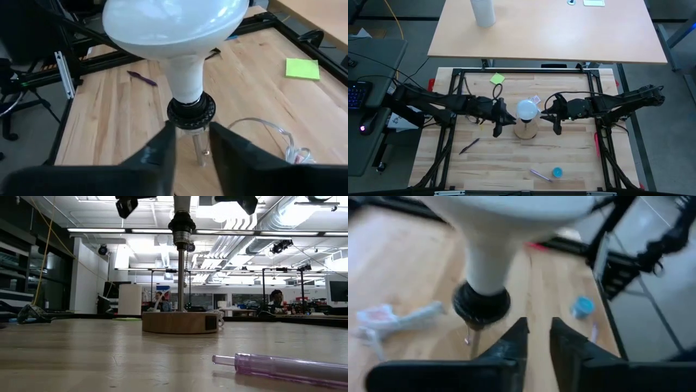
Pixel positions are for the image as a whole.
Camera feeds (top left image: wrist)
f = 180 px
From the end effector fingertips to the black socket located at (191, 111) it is 9 centimeters.
